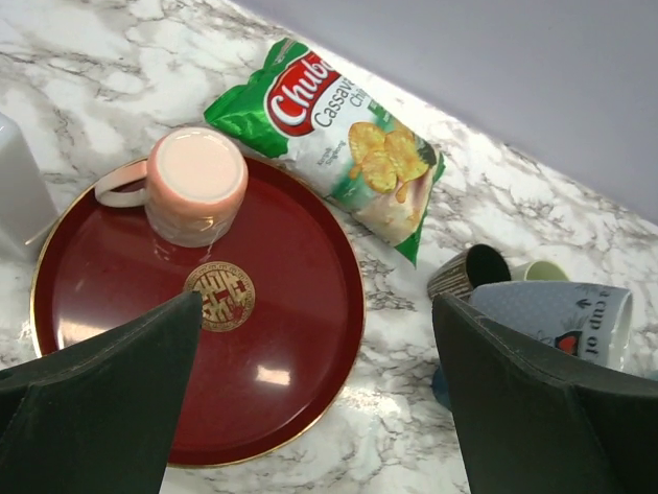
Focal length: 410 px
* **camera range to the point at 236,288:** 41.5 centimeters
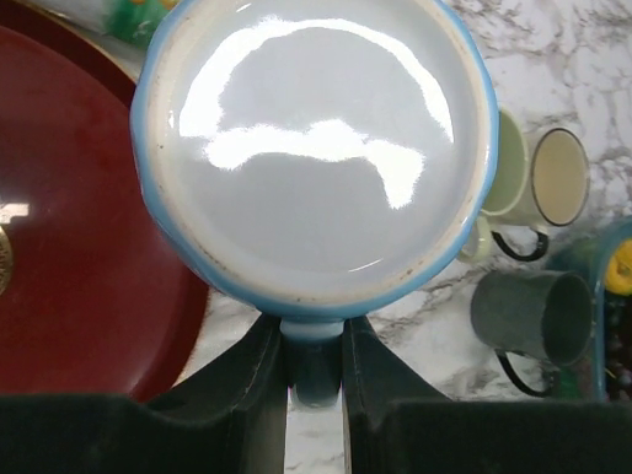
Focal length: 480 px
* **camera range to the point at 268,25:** 10.4 centimeters
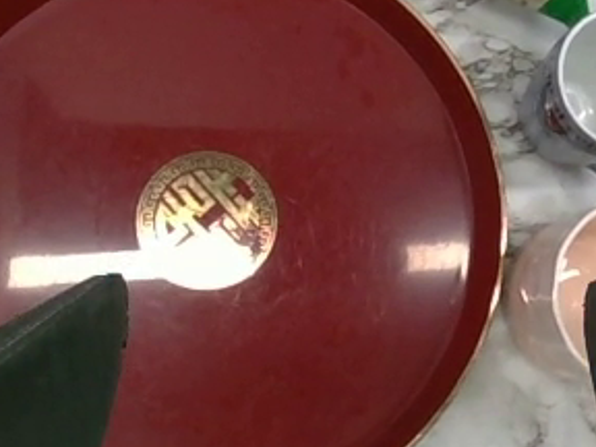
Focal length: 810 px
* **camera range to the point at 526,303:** 39.6 centimeters
